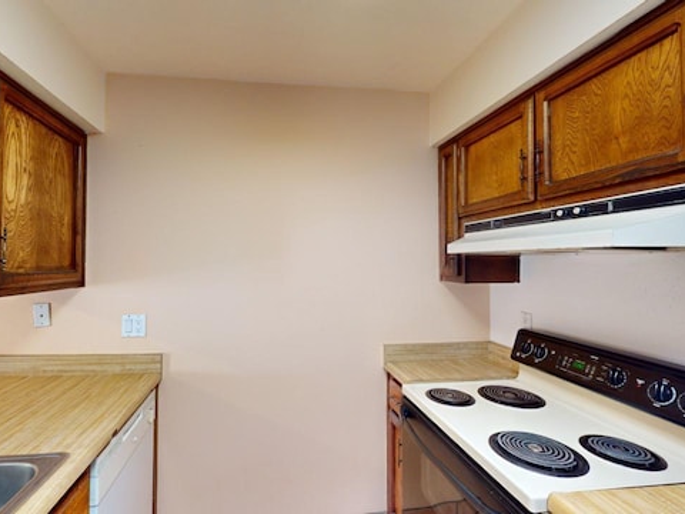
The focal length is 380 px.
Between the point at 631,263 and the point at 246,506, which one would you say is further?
the point at 246,506

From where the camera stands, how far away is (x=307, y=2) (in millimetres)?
1398

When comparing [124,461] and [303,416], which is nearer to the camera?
[124,461]

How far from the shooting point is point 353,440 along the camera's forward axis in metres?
2.07

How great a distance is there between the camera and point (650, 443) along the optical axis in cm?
130

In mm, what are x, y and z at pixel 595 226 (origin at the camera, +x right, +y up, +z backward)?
(687, 84, -1129)

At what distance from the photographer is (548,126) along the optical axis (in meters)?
1.46

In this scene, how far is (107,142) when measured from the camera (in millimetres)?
1817

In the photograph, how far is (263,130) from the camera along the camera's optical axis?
1.97 meters

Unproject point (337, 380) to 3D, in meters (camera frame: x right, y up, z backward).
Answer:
(-0.04, -0.66, -2.05)

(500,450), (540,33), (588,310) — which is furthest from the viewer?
(588,310)

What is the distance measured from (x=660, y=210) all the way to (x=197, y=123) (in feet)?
6.08

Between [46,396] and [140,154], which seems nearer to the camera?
[46,396]

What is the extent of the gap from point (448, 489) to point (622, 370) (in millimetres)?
718

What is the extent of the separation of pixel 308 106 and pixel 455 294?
1316mm

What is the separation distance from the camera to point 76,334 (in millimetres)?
1773

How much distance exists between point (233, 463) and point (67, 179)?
162 centimetres

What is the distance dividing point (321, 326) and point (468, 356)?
2.80ft

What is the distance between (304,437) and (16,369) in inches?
57.8

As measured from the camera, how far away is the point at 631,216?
107 cm

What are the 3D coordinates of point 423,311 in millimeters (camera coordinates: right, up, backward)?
(433, -305, -2175)

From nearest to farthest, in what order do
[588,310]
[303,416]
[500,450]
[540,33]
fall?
1. [500,450]
2. [540,33]
3. [588,310]
4. [303,416]

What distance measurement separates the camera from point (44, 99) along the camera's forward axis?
4.67 feet
